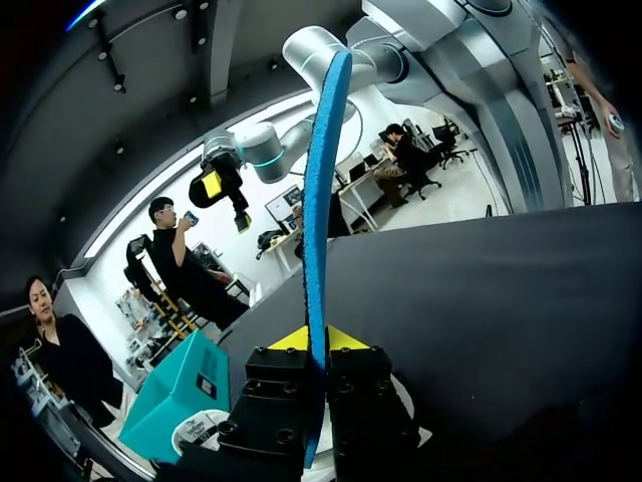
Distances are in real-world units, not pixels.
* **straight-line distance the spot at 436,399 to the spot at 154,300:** 2.61 metres
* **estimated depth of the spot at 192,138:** 2.37 metres
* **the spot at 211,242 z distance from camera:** 2.74 metres
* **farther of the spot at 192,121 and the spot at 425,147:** the spot at 425,147
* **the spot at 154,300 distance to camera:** 1.80 metres
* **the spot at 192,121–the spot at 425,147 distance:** 3.80 metres
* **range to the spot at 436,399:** 0.16 metres
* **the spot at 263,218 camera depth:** 3.05 metres
